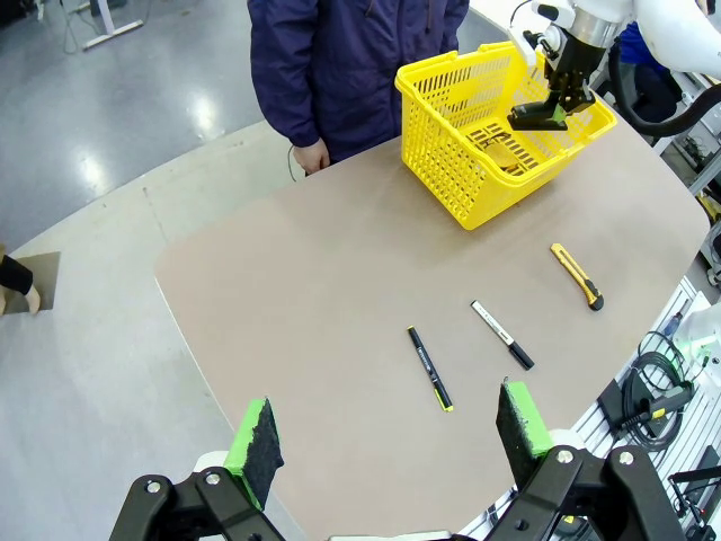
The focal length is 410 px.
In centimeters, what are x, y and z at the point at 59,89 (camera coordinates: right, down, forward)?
(-198.9, -122.4, 197.2)

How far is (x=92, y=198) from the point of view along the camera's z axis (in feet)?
5.38

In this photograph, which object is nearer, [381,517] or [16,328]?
[381,517]

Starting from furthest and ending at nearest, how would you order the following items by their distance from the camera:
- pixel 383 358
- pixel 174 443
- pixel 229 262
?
pixel 174 443 → pixel 229 262 → pixel 383 358

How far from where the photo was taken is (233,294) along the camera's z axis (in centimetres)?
58.6

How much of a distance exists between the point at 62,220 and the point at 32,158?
0.62 m

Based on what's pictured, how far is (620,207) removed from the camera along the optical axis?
762 millimetres

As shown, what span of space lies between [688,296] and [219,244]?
3.823 ft

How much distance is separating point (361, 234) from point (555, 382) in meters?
0.39

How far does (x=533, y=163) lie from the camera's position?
76.2 cm

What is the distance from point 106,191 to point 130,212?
0.22 meters

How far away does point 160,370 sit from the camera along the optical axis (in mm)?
1351

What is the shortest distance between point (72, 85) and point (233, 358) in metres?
2.62

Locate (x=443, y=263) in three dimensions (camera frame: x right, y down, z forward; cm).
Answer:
(13.5, -1.8, 64.7)

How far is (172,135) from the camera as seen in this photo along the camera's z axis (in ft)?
6.08

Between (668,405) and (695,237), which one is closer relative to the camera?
(668,405)

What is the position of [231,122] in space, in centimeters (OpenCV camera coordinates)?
(-65.6, -78.1, 193.0)

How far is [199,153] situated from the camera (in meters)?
1.81

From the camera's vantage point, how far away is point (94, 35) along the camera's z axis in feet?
7.39

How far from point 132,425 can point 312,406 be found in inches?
43.58

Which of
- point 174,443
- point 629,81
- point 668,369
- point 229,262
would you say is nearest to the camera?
point 229,262

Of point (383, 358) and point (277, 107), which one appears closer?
point (383, 358)

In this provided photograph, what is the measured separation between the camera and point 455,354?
22.95 inches
